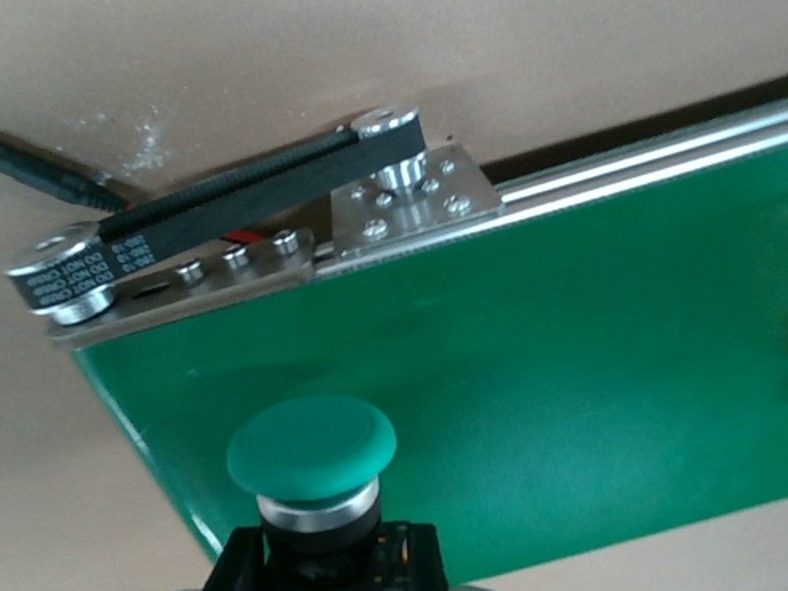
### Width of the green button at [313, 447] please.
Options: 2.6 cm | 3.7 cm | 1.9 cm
3.7 cm

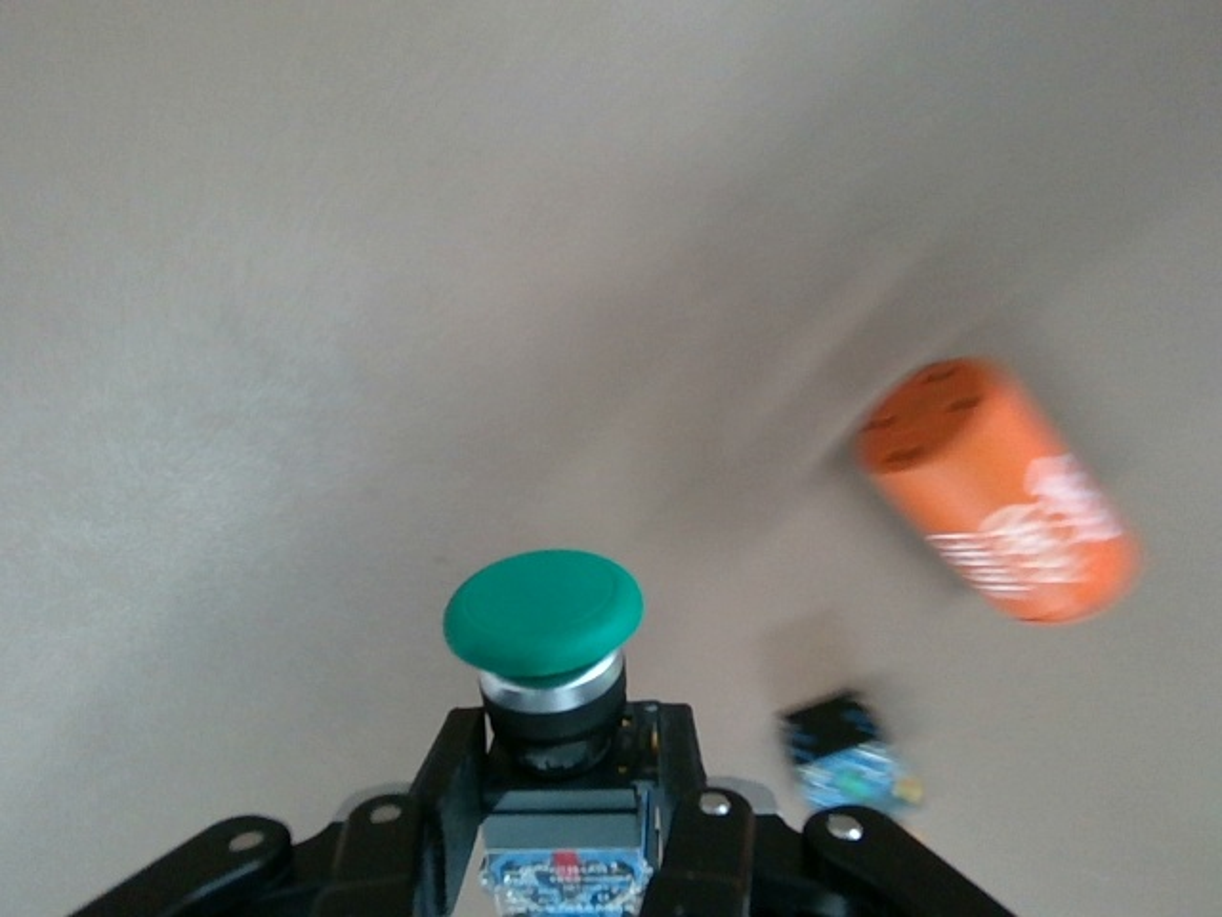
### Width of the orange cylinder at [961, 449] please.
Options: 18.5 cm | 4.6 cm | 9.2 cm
4.6 cm

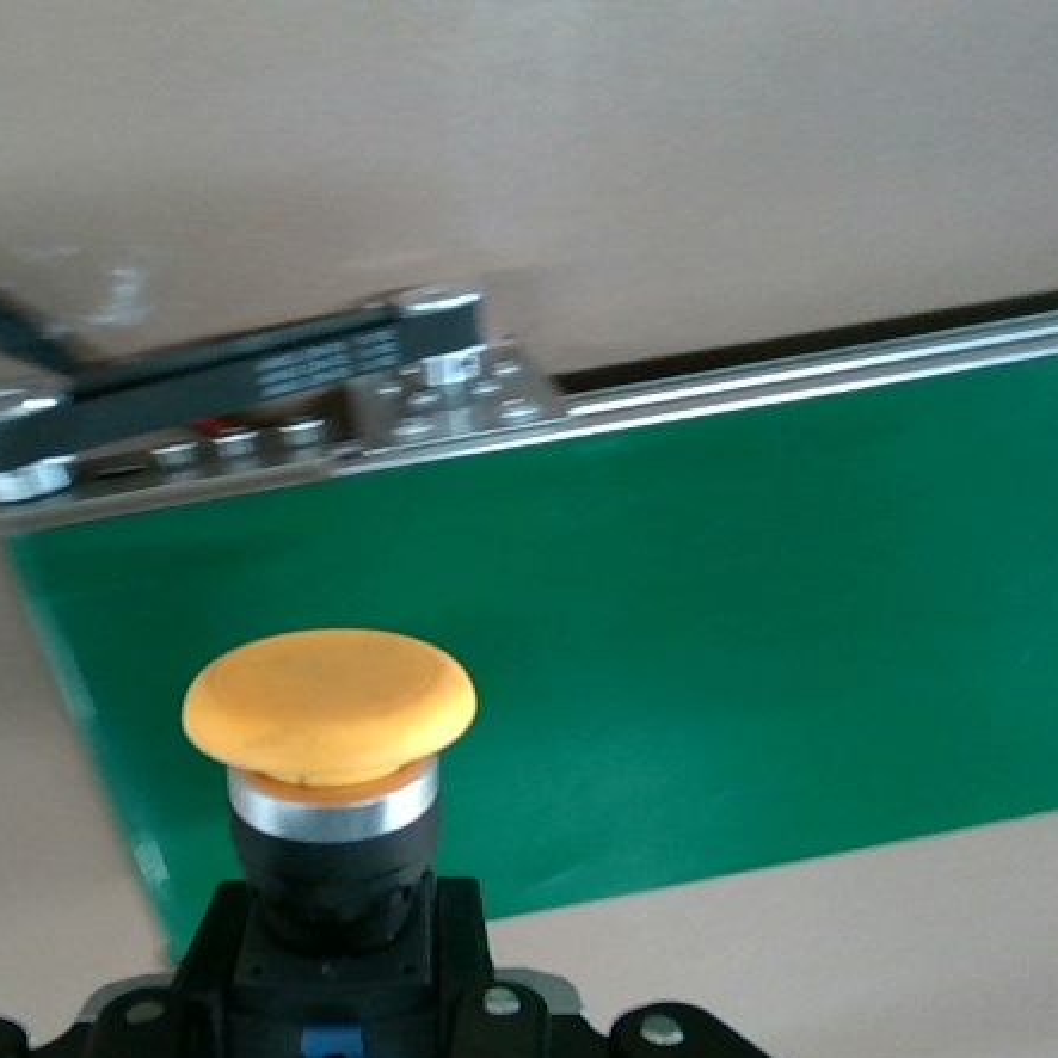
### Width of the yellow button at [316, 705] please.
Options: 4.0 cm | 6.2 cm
4.0 cm

